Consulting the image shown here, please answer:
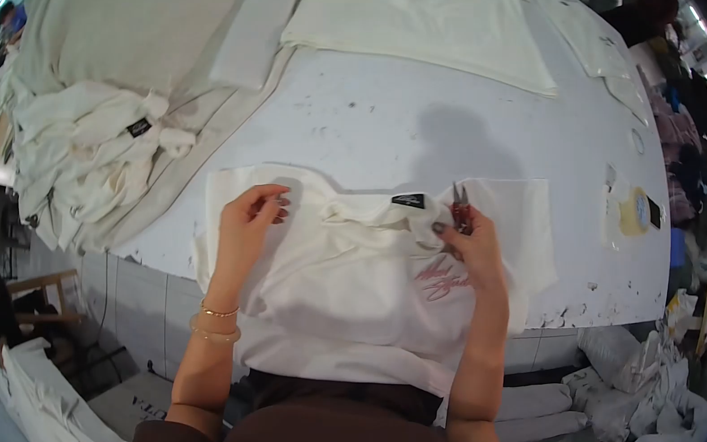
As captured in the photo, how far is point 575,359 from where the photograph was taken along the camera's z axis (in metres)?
1.099

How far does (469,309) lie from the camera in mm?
384

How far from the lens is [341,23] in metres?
0.429

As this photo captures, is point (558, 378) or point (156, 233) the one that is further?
point (558, 378)

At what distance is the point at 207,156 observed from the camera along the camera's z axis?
39.5cm

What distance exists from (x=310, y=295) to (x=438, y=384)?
0.886 feet

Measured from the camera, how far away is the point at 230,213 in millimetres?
300

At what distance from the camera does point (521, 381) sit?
1057 mm

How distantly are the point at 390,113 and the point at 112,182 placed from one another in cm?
48.3

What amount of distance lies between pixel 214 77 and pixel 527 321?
0.689 meters

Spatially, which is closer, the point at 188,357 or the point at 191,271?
the point at 188,357

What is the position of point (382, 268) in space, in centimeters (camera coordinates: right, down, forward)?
(4.0, 6.6, 37.8)

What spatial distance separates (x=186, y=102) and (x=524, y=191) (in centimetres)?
61.0

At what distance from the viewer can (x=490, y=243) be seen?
12.79 inches

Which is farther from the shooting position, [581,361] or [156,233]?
[581,361]

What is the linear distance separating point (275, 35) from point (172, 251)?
421mm

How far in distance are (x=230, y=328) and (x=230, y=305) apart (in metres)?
0.044

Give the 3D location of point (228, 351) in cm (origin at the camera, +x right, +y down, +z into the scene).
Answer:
(-15.9, 16.6, 29.5)

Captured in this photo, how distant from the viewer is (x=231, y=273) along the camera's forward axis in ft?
0.938

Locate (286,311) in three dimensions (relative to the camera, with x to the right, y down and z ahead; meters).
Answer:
(-0.097, 0.131, 0.375)

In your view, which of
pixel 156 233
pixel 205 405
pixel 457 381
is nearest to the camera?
pixel 205 405

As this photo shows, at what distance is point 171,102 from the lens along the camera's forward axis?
14.66 inches

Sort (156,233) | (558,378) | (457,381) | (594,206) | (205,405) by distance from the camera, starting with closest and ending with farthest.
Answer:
(205,405) → (457,381) → (156,233) → (594,206) → (558,378)
